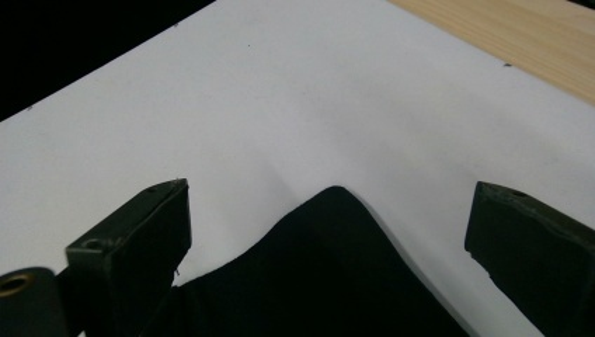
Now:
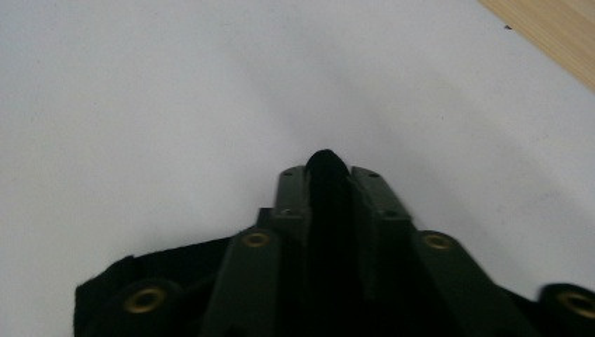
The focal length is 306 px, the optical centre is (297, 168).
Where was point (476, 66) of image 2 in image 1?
[477, 103]
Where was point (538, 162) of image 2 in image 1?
[549, 185]
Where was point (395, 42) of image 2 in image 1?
[399, 93]
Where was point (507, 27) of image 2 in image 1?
[507, 65]
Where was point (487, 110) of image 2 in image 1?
[491, 141]
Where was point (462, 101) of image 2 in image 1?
[465, 136]
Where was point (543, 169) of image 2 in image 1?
[556, 192]
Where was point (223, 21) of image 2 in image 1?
[257, 96]
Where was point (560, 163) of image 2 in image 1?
[575, 185]
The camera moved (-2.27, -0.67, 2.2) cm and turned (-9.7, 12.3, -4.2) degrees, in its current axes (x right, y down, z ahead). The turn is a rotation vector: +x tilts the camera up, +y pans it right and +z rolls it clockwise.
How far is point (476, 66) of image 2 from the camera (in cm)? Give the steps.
Match in image 1: (477, 103)
Lens distortion: small
With the camera's turn undone = (477, 103) rotated by (9.7, -12.3, 4.2) degrees = (409, 66)
Parallax in x = 409 − 476 = -67 px
Pixels from centre = 409 − 297 = 112 px
Depth = (focal length × move right − pixels from centre × move ahead) ÷ parallax = (306 × (-2.27) − 112 × 2.2) ÷ (-67) = (-694.62 − 246.4) ÷ (-67) = -941.02 ÷ (-67) = 14.0 cm
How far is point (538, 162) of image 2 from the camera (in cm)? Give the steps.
Match in image 1: (549, 185)
Lens distortion: small
With the camera's turn undone = (549, 185) rotated by (9.7, -12.3, 4.2) degrees = (454, 148)
Parallax in x = 454 − 538 = -84 px
Pixels from centre = 454 − 297 = 157 px
Depth = (focal length × move right − pixels from centre × move ahead) ÷ parallax = (306 × (-2.27) − 157 × 2.2) ÷ (-84) = (-694.62 − 345.4) ÷ (-84) = -1040.02 ÷ (-84) = 12.4 cm
